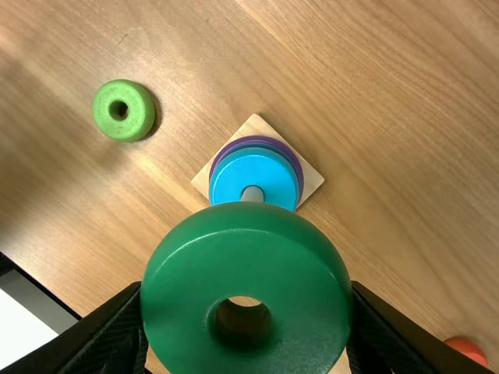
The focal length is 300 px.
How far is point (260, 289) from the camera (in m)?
0.082
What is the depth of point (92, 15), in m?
0.262
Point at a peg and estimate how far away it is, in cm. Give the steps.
Pixel: (252, 194)
Endpoints: (242, 194), (263, 194)
Size in the image = 263 - 242 = 21 px
Physical size ≈ 1.3 cm
Depth = focal length * physical size / size in the image = 300 * 1.3 / 21 = 18.6 cm
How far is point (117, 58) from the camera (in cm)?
26.9
